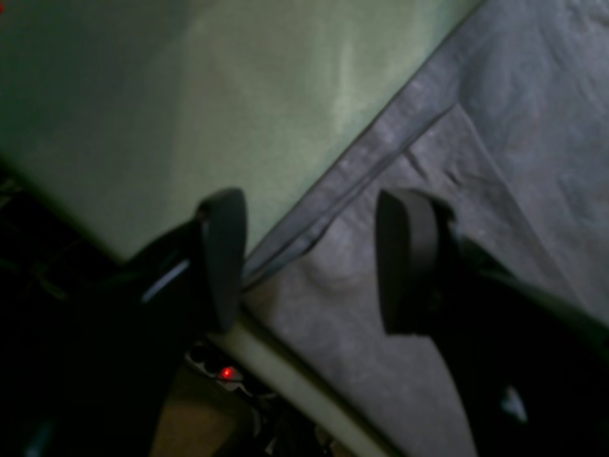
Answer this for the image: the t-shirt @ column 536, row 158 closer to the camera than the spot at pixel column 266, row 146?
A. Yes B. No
B
